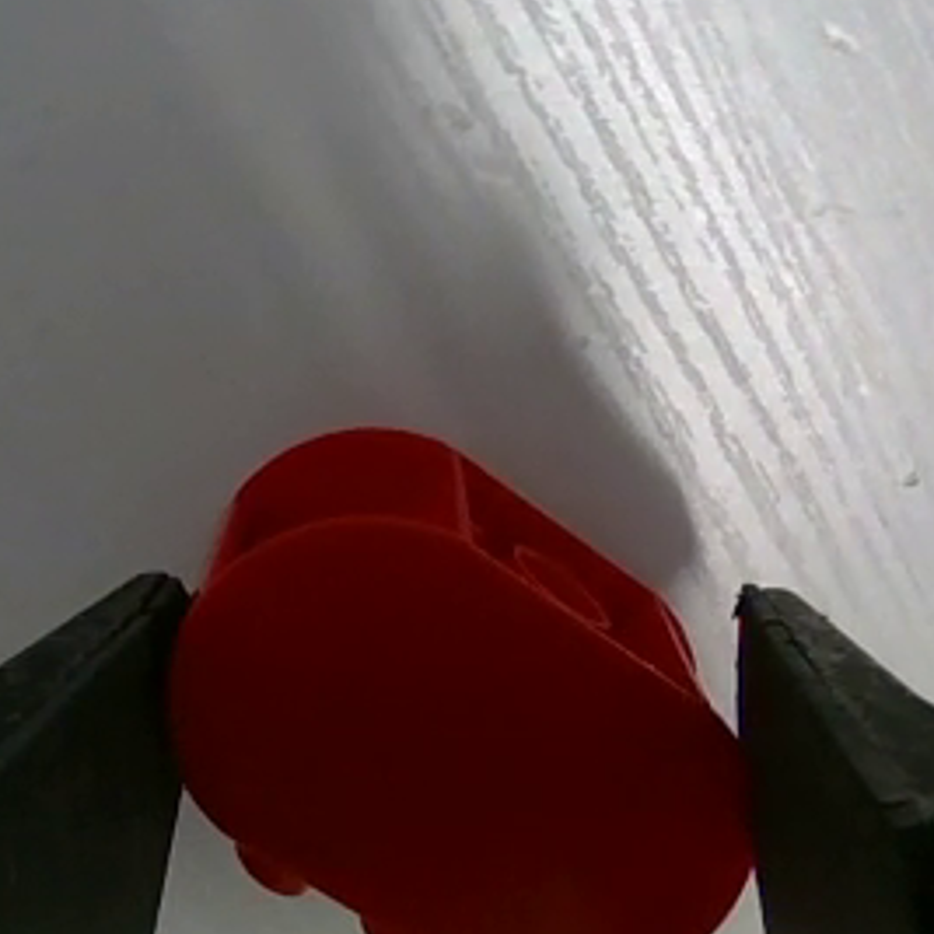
the red lego span across ... 0.061 metres.
